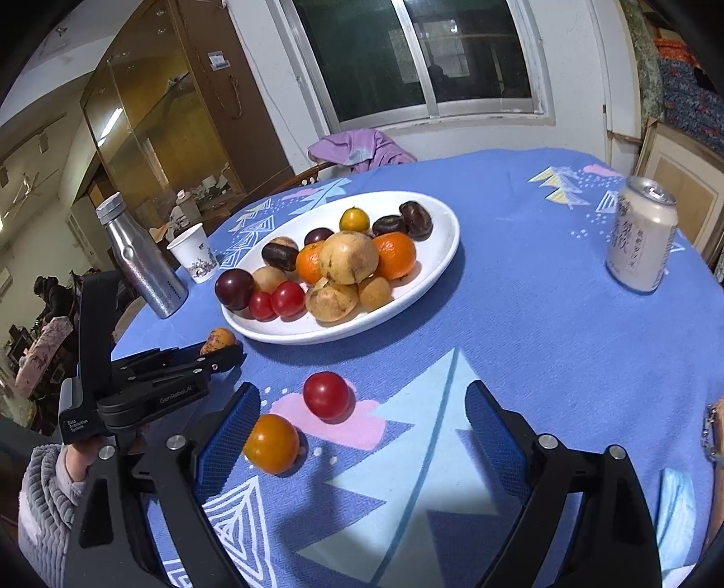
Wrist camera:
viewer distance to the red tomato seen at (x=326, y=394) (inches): 6.6
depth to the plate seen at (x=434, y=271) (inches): 7.8
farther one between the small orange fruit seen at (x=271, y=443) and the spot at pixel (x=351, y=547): small orange fruit seen at (x=271, y=443)
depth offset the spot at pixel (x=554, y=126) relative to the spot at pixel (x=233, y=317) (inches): 23.6
